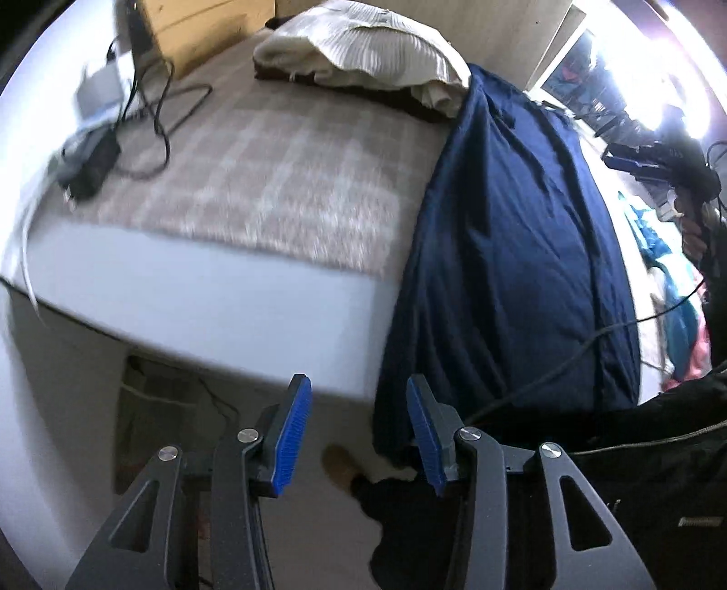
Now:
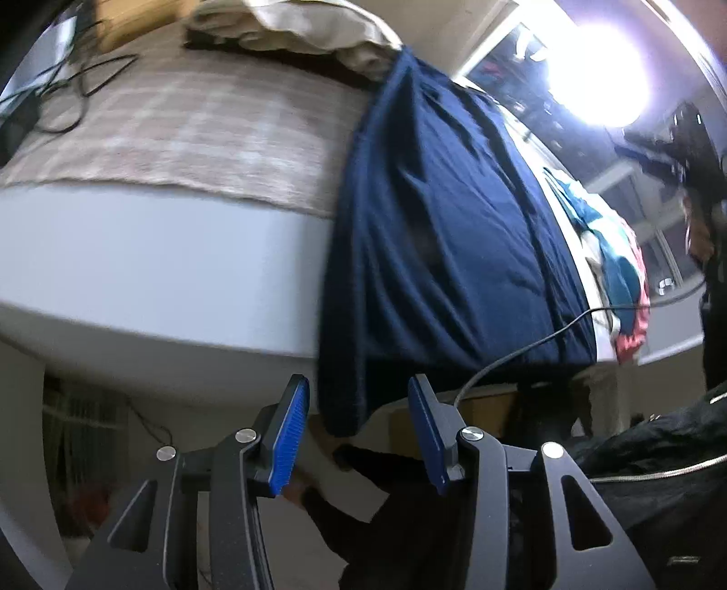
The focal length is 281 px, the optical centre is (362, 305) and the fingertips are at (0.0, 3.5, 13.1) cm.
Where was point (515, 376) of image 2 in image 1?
[546, 422]
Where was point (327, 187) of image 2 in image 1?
[398, 251]
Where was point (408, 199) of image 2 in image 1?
[469, 260]
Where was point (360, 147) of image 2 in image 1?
[428, 207]
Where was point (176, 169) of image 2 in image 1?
[267, 230]
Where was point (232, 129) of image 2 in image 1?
[314, 185]
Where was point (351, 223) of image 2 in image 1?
[415, 293]
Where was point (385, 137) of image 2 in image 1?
[454, 191]
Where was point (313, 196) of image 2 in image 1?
[385, 262]
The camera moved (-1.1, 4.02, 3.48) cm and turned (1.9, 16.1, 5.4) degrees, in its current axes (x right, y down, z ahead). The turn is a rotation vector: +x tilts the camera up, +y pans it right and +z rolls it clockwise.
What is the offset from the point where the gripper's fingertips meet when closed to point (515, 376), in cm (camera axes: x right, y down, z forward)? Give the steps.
In image 1: (546, 422)
Lens distortion: too large to triangulate
Depth ≈ 20.7 cm
Right of the camera ≈ 13.0 cm
Down from the camera ≈ 6.0 cm
Offset = (right, down, depth) - fingertips = (13.0, 6.0, 20.7) - (0.0, 3.5, 13.1) = (13.0, 2.5, 7.6) cm
Between the fingers? no
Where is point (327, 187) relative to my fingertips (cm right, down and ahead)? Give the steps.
In image 1: (398, 251)
Lens distortion: too large to triangulate
Depth ≈ 16.2 cm
Right of the camera ≈ -2.2 cm
Down from the camera ≈ -7.3 cm
Offset = (right, down, depth) - fingertips = (-2.2, -7.3, 16.2) - (0.0, 3.5, 13.1) = (-2.2, -10.8, 3.1) cm
Between the fingers? no
